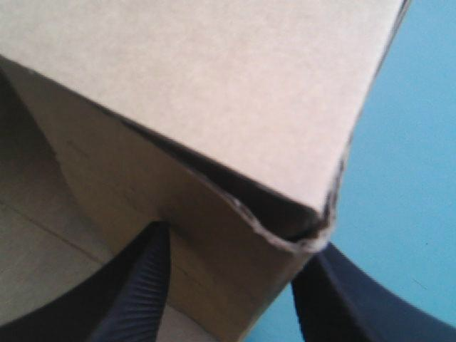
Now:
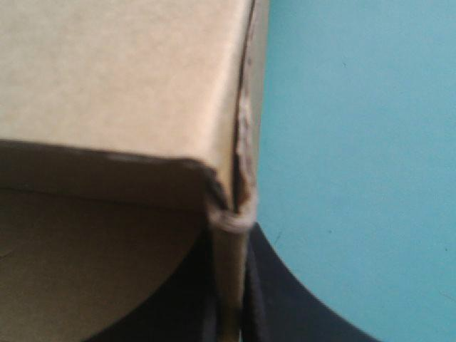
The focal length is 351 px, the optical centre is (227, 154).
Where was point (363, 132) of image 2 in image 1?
[372, 127]
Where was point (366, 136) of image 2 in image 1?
[374, 132]
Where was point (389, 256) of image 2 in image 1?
[373, 242]
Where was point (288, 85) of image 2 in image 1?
hidden
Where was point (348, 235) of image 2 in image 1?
[340, 217]
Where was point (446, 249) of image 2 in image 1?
[426, 245]
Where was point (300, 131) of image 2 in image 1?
hidden
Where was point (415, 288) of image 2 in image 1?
[390, 273]
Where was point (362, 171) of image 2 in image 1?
[363, 163]
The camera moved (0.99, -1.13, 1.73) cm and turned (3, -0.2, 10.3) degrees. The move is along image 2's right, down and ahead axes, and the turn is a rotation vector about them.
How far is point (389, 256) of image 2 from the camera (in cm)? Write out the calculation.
Match in image 1: (373, 242)
Lens distortion: small
With the camera's turn undone = (373, 242) rotated by (-3, 0.2, -10.3) degrees = (392, 234)
Disparity in y = 234 - 256 = -22 px
Pixels from centre = 234 - 154 = 80 px
Depth = (focal length * move down - pixels from centre * move ahead) / disparity = (351 * (-1.13) - 80 * 1.73) / (-22) = (-396.63 - 138.4) / (-22) = -535.03 / (-22) = 24.3 cm
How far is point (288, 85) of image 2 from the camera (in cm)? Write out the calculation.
Match in image 1: hidden, so can't triangulate
Estimated depth ~ 33.3 cm
